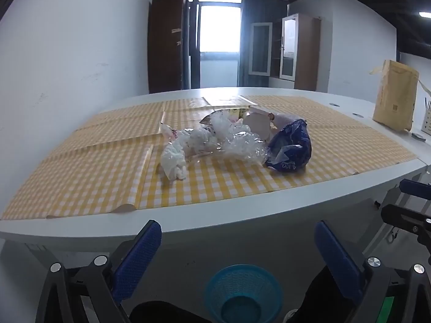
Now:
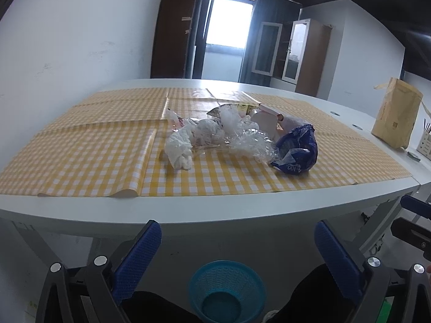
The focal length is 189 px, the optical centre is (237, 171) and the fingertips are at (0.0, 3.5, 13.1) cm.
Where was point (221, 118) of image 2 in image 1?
[213, 125]
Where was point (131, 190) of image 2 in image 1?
[130, 205]
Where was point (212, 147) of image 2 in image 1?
[206, 154]
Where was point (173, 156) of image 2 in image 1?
[168, 168]
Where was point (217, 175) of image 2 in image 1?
[211, 181]
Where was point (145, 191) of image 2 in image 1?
[143, 204]
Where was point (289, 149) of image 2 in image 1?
[281, 147]
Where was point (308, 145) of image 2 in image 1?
[301, 140]
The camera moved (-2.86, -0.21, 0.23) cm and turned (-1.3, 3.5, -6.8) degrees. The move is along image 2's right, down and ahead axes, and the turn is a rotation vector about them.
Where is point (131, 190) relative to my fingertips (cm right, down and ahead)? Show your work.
Match in image 1: (130, 205)
Lens distortion: too large to triangulate
Estimated depth ≈ 21.1 cm
Right of the camera ≈ -13.3 cm
Down from the camera ≈ 2.5 cm
From the fingertips = (right, down, depth) - fingertips = (-13.3, 2.5, 21.1) - (0.0, 3.5, 13.1) = (-13.3, -1.0, 8.0) cm
Between the fingers? no
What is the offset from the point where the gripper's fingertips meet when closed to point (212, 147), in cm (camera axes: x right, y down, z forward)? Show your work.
Match in image 1: (206, 154)
Lens distortion: small
With the camera's turn undone = (206, 154) rotated by (1.3, -3.5, 6.8) degrees = (196, 145)
Parallax in x = 196 - 212 = -16 px
Pixels from centre = 196 - 237 = -41 px
Depth = (focal length × move right - pixels from centre × move ahead) / parallax = (189 × (-2.86) - (-41) × 0.23) / (-16) = (-540.54 - (-9.43)) / (-16) = -531.11 / (-16) = 33.2 cm
Right of the camera = (x - centre x) × depth / focal length = (212 - 237) × 33.2 / 189 = -4.4 cm
Down from the camera = (y - centre y) × depth / focal length = (147 - 171) × 33.2 / 189 = -4.2 cm
From the fingertips = (right, down, depth) - fingertips = (-4.4, -4.2, 33.2) - (0.0, 3.5, 13.1) = (-4.4, -7.7, 20.1) cm
Between the fingers? no
